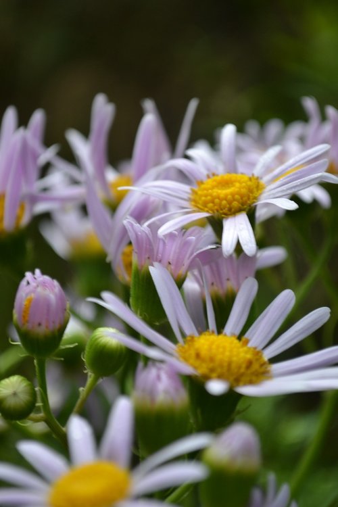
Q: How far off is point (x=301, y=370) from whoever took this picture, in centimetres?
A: Approx. 12.5 centimetres
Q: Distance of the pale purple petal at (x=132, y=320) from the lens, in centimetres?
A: Approx. 11.9 centimetres
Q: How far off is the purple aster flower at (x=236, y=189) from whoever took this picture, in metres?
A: Approx. 0.143 metres
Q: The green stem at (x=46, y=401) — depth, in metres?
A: Approx. 0.130 metres
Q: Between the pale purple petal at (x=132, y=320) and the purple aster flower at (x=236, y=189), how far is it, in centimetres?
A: Approx. 3.2 centimetres
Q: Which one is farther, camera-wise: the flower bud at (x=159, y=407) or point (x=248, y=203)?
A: Point (x=248, y=203)
